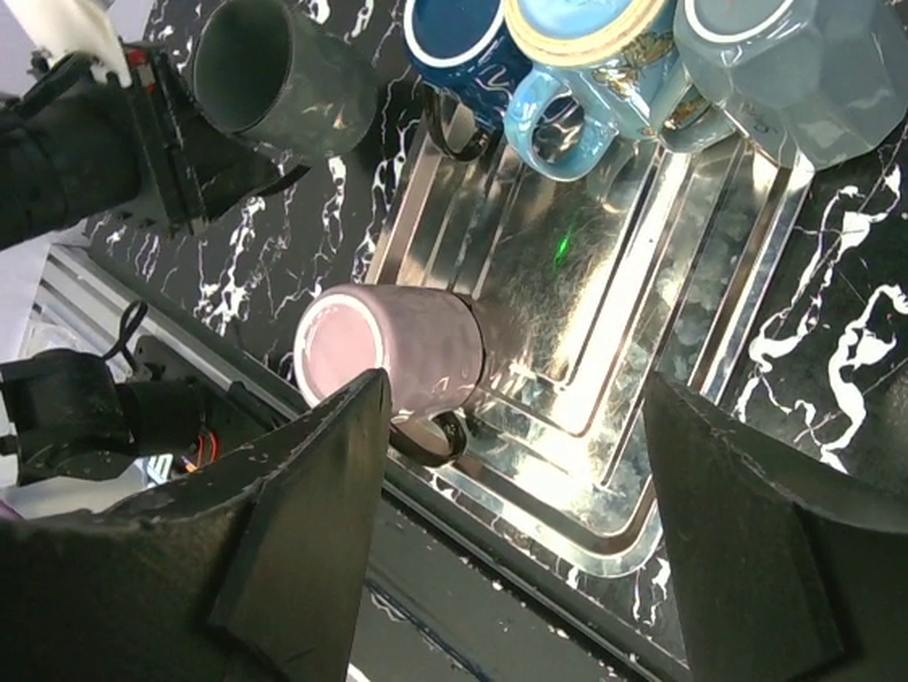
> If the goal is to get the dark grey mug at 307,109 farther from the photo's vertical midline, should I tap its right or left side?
right
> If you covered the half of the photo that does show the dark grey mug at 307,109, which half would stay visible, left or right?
right
